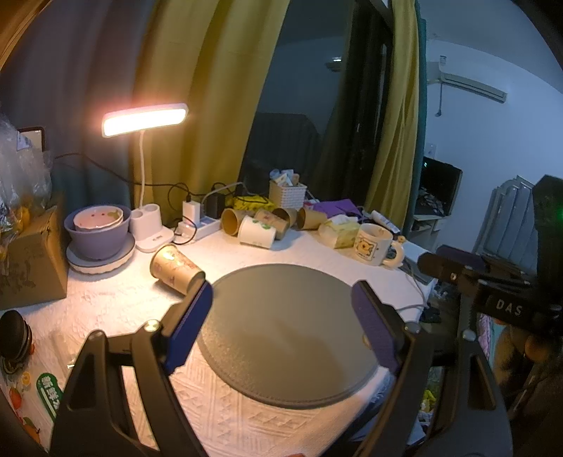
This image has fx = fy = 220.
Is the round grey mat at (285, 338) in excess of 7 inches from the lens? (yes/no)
yes

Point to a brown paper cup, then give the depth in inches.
(176, 269), 12.3 inches

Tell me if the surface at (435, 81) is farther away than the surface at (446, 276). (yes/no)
yes

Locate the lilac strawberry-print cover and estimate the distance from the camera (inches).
not in the image

